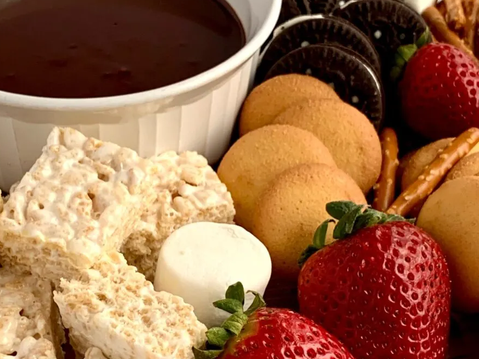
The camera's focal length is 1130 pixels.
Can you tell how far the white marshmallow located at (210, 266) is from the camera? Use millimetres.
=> 315 mm.
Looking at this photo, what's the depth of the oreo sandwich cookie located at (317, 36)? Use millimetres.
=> 384 mm.
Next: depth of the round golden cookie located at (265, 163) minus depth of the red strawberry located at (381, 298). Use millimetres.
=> 50 mm.
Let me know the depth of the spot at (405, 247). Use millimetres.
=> 302 mm.
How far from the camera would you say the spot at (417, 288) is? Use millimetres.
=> 300 mm.
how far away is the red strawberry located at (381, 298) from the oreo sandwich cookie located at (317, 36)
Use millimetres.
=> 122 mm.
